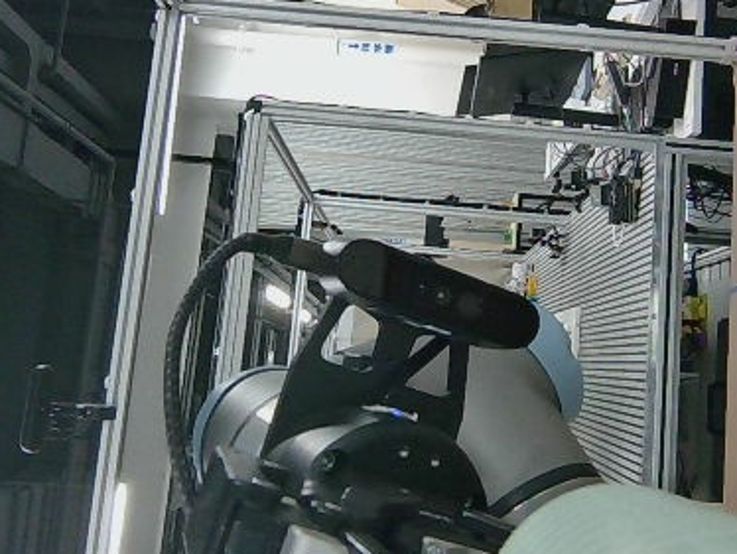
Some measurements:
Input: Would you say the spot at (659, 535) sits under 0.09 meters away from the camera? Answer in JSON.
Output: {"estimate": false}
Input: How far off is the spot at (410, 340) from the spot at (659, 535)? Give it in m. Answer in JSON.
Output: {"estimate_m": 0.184}
Input: I need to know which of the spot at (678, 507) and the spot at (381, 383) is farther from the camera. Answer in JSON.
Output: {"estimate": "spot at (381, 383)"}
